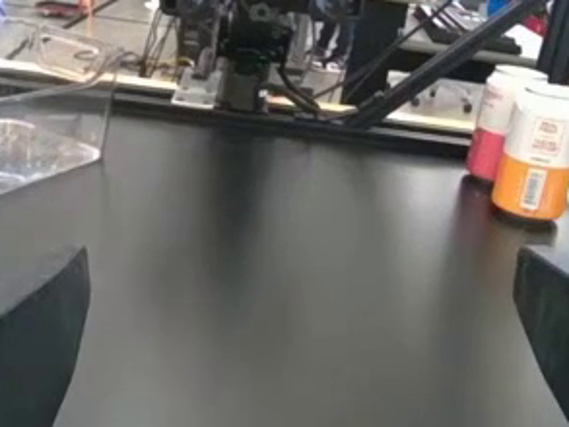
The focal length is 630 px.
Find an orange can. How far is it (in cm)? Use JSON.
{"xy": [552, 105], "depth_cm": 60.2}
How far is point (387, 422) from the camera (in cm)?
34.0
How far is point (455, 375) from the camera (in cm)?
38.6
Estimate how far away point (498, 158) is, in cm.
69.4
